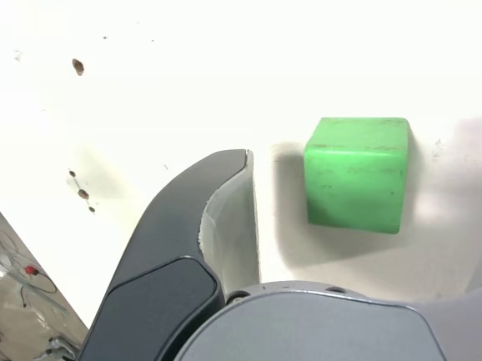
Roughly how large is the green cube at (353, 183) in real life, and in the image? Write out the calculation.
Physical size ≈ 5.3 cm
Endpoints: (351, 229), (358, 117)
Size in pixels = sqrt((358 - 351)^2 + (229 - 117)^2) = 112 px
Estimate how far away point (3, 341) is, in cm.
332.4
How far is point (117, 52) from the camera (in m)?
0.19
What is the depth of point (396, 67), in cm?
14.0
